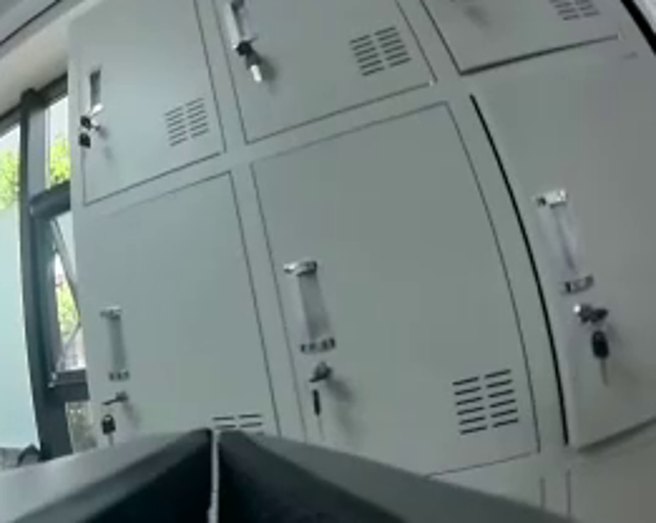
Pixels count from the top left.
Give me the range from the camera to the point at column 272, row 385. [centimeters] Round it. Approx. 45 cm.
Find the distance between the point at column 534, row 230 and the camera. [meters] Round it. Approx. 0.43 m.
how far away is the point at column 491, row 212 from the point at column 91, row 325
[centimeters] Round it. Approx. 56 cm.
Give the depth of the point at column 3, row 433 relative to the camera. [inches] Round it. Approx. 53 in.
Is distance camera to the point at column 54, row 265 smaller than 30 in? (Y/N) N.
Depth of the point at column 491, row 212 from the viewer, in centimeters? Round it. Approx. 44 cm.
